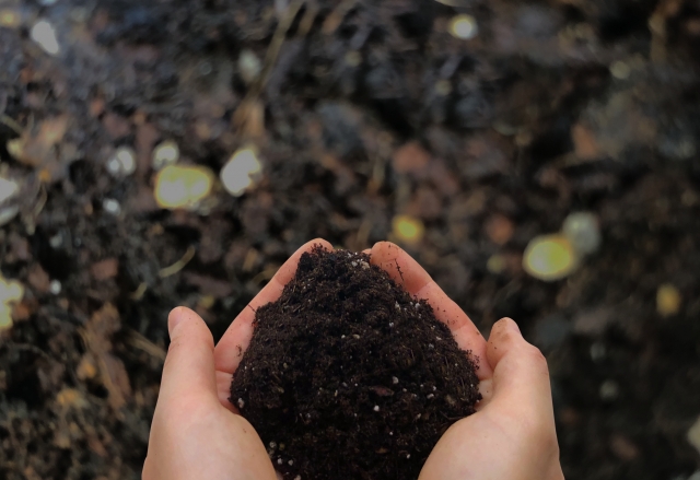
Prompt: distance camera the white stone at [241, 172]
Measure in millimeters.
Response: Approximately 475 millimeters.

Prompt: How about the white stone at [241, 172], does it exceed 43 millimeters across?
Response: No.

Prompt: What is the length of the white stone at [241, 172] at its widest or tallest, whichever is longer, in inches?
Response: Approximately 1.3 inches.

